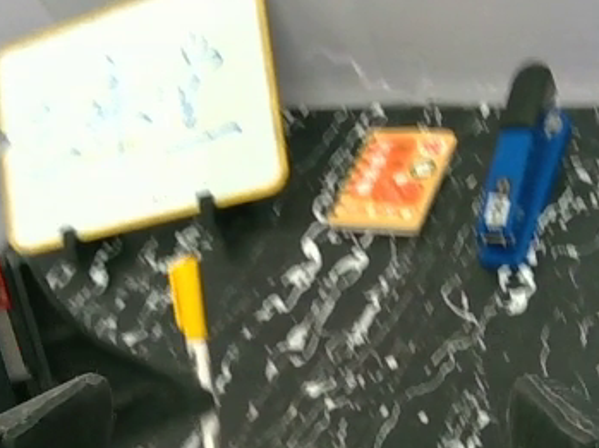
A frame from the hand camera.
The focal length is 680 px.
Would shoving the yellow cap near (191, 318) leftward bring it closer to the middle of the picture?
(1) no
(2) yes
1

Would the left arm have the shorter reach to the yellow cap near (191, 318), if arms stood at the photo's left and right edges?
(1) yes
(2) no
1

